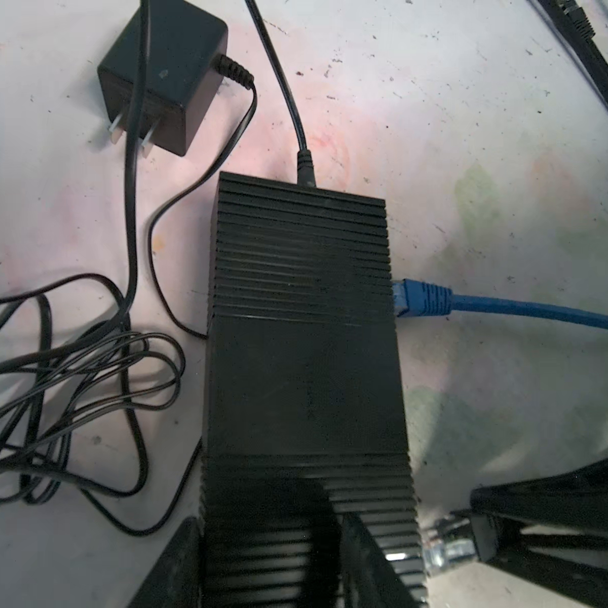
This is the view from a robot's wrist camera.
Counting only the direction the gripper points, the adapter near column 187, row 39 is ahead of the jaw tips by 111 millimeters.
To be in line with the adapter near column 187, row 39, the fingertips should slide 30 millimeters left.
